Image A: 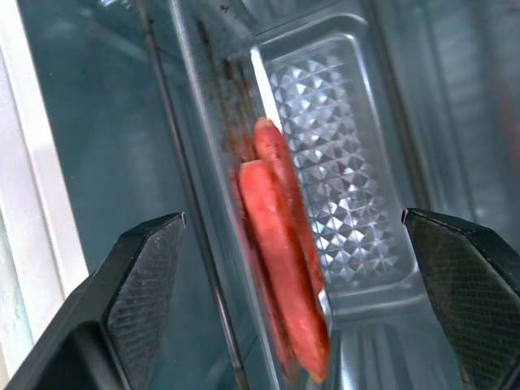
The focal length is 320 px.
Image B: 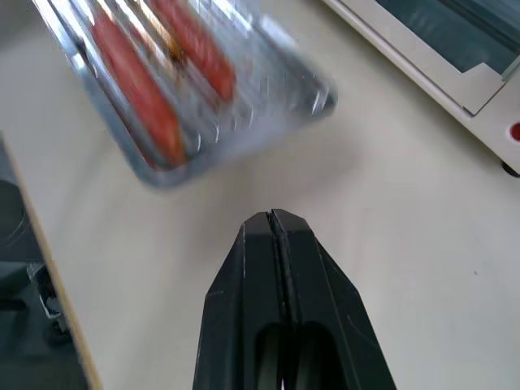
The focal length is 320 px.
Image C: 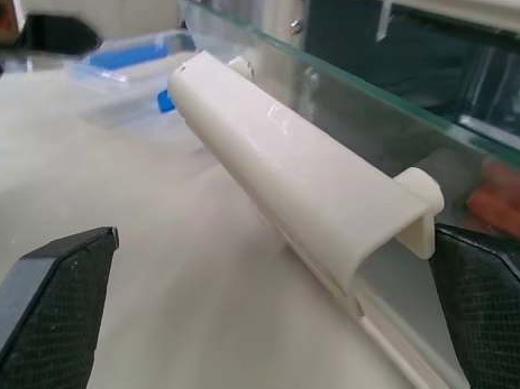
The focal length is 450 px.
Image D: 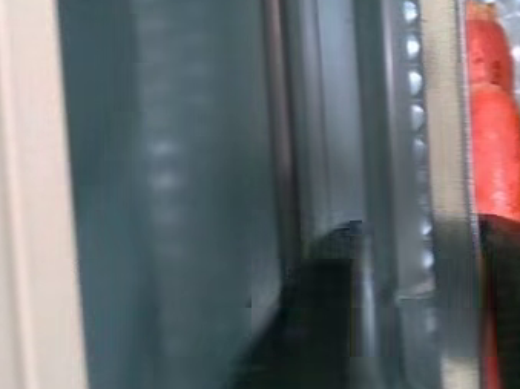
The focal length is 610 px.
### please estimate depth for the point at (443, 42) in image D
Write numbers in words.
three inches

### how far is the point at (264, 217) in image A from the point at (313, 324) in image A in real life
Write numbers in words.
two inches

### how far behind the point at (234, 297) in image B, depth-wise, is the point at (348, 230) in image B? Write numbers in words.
six inches

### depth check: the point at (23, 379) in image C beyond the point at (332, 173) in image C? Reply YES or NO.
NO

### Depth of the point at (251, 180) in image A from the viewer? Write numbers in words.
five inches

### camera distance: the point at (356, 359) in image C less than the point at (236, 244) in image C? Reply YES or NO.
YES

